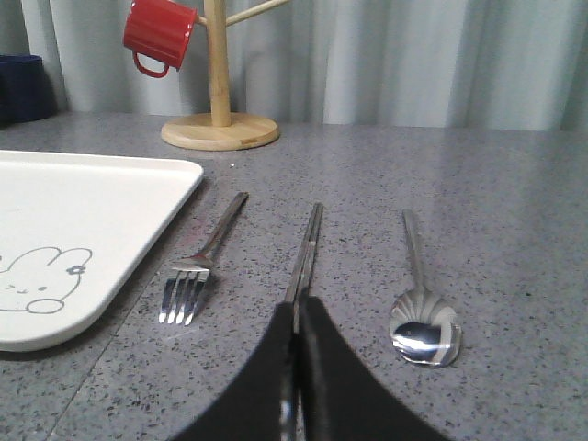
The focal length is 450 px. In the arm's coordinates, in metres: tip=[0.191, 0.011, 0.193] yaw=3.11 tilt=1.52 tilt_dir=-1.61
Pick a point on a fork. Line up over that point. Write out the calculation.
Fork: pixel (200, 262)
Going straight down, the gripper lands: below the image
Gap right in the image ≈ -0.064 m
Gap up in the image ≈ 0.164 m
Image right, in the arm's axes = (cos(yaw), sin(yaw)) = (cos(3.11), sin(3.11)) = (-1.000, 0.032)
Image up, in the arm's axes = (-sin(yaw), cos(yaw)) = (-0.032, -1.000)
Move = gap right × image right + gap up × image up = -0.064 × (-1.000, 0.032) + 0.164 × (-0.032, -1.000) = (0.059, -0.166) m
Target = tip + move = (0.191, 0.011) + (0.059, -0.166) = (0.250, -0.155) m
Distance to move = √(0.059² + (-0.166)²) = 0.176 m
Lined up already (within 0.02 m)? 0.176 ≥ 0.02, so no
